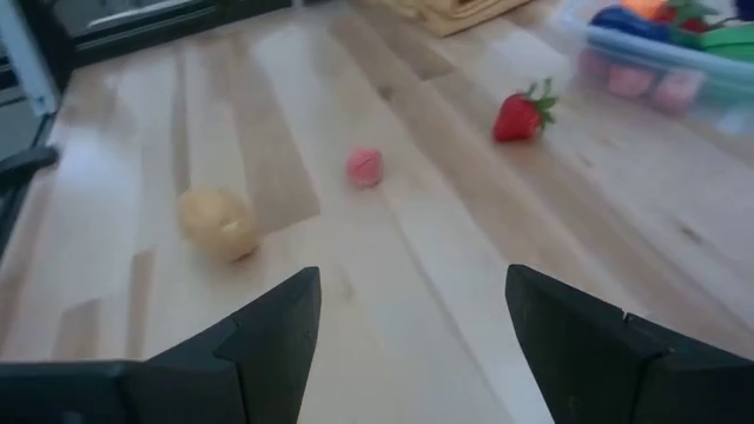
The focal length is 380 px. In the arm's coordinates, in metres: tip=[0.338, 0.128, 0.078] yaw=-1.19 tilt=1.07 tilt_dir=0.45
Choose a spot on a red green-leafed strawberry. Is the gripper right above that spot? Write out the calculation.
Red green-leafed strawberry: pixel (524, 117)
Where the gripper would land: (424, 386)
Gap right in the image ≈ 0.086 m
Gap up in the image ≈ 0.175 m
Image right, in the arm's axes = (cos(yaw), sin(yaw)) = (cos(-1.19), sin(-1.19)) = (0.372, -0.928)
Image up, in the arm's axes = (-sin(yaw), cos(yaw)) = (0.928, 0.372)
Move = gap right × image right + gap up × image up = 0.086 × (0.372, -0.928) + 0.175 × (0.928, 0.372) = (0.194, -0.015) m
Goal = tip + move = (0.338, 0.128) + (0.194, -0.015) = (0.532, 0.113) m
Length of the move = √(0.194² + (-0.015)²) = 0.195 m
Lined up (within 0.02 m)? 0.195 ≥ 0.02, so no
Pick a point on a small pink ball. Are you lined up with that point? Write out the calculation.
Small pink ball: pixel (365, 159)
Where the gripper would land: (424, 386)
Gap right in the image ≈ -0.029 m
Gap up in the image ≈ 0.147 m
Image right, in the arm's axes = (cos(yaw), sin(yaw)) = (cos(-1.19), sin(-1.19)) = (0.372, -0.928)
Image up, in the arm's axes = (-sin(yaw), cos(yaw)) = (0.928, 0.372)
Move = gap right × image right + gap up × image up = -0.029 × (0.372, -0.928) + 0.147 × (0.928, 0.372) = (0.126, 0.082) m
Goal = tip + move = (0.338, 0.128) + (0.126, 0.082) = (0.464, 0.210) m
Length of the move = √(0.126² + 0.082²) = 0.150 m
Lined up (within 0.02 m)? 0.150 ≥ 0.02, so no
